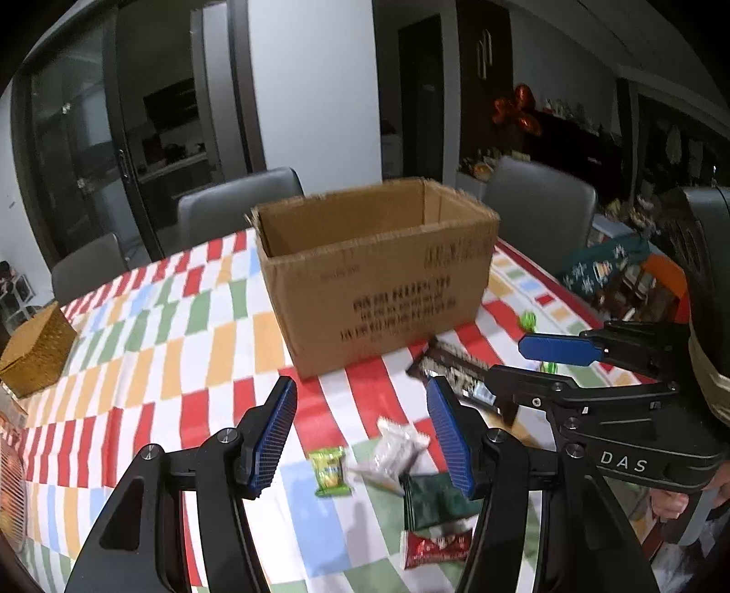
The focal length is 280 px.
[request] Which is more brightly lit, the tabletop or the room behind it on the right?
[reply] The tabletop
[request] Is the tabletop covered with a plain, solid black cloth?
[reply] No
[request] I'd like the distance from the camera to the white packet at column 395, row 449. (Unit: m) A rough figure will do. Tell me briefly.
[reply] Looks like 0.21 m.
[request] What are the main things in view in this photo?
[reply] Cardboard box, small packets, table with a striped tablecloth, chairs, black grippers, glass doors
